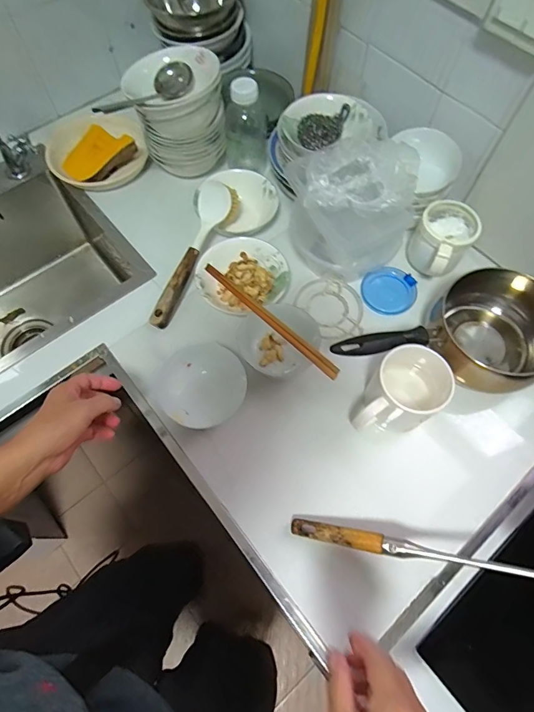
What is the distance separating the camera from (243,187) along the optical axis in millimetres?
700

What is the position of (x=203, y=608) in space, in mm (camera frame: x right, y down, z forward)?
(-191, 761, 1237)

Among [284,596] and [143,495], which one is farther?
[143,495]

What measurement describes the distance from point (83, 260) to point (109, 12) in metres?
0.454

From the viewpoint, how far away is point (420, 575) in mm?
489

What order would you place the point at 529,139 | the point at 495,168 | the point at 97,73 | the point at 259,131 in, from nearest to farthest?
the point at 529,139, the point at 495,168, the point at 259,131, the point at 97,73

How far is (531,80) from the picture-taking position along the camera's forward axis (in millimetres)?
494

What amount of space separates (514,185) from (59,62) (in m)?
0.792

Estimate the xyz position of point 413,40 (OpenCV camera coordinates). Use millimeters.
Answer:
(210, -452, 587)

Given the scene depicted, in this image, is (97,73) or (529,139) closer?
(529,139)

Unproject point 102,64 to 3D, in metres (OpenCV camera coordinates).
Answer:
(-0.318, -0.563, 0.792)

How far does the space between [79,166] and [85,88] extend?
211mm

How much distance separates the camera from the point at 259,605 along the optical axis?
1188mm

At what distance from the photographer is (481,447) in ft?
3.586

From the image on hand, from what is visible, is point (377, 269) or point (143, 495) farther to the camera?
point (143, 495)

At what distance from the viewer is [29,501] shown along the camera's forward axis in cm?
118.7

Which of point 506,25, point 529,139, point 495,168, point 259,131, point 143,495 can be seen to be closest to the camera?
point 506,25

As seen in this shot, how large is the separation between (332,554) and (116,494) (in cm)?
103.0

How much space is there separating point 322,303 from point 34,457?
48.1 centimetres

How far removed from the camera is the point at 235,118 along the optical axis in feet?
2.172

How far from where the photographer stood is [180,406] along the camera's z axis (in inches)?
21.65

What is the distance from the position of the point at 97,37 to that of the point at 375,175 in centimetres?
61.9

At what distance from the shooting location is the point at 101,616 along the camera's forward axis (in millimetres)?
516
